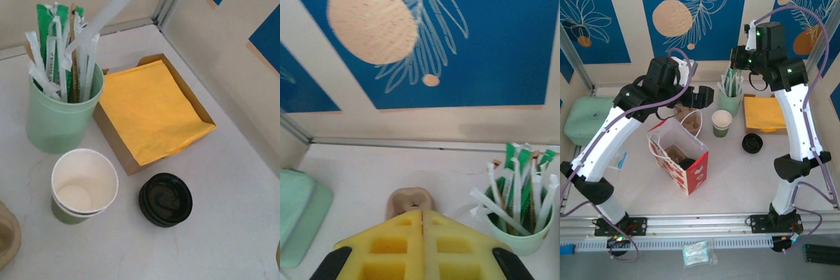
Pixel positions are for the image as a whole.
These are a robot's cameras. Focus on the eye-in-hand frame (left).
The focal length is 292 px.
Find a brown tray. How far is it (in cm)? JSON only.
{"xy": [115, 143], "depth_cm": 54.0}
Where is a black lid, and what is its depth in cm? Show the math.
Pixel: (165, 198)
Edge pixels: (150, 178), (180, 222)
Size in pixels = sqrt((180 - 150)^2 + (222 - 178)^2) = 53 px
Actual size: about 8.8 cm
Distance from the camera = focal length * actual size / size in pixels = 292 * 8.8 / 53 = 48.5 cm
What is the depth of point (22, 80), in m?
0.568
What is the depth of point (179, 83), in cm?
64.3
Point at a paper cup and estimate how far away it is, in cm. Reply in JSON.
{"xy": [84, 182], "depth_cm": 46.5}
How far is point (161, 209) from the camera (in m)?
0.499
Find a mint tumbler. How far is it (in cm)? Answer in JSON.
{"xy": [60, 115], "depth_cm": 41.2}
